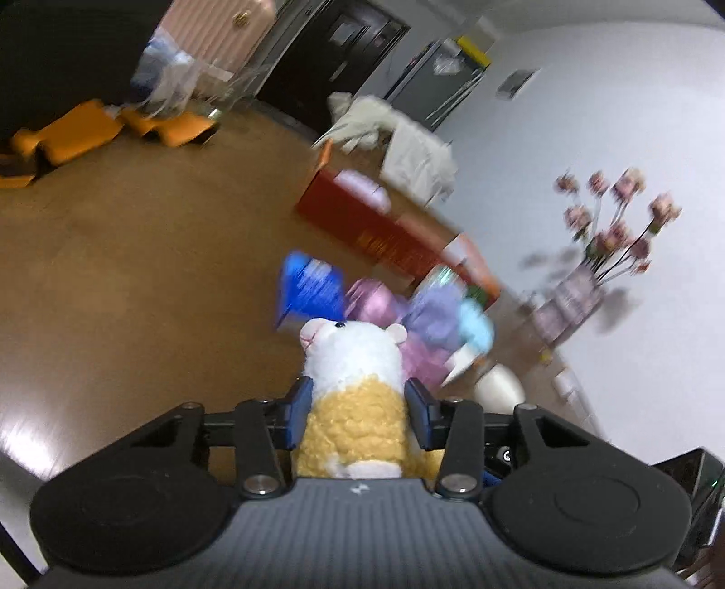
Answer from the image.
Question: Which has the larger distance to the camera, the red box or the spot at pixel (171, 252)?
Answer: The red box.

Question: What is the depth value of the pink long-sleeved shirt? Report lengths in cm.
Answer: No pink long-sleeved shirt in this image.

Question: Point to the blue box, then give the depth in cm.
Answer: (308, 285), 27.5 cm

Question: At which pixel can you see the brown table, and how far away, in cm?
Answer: (136, 272), 20.1 cm

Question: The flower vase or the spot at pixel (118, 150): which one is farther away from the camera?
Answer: The flower vase.

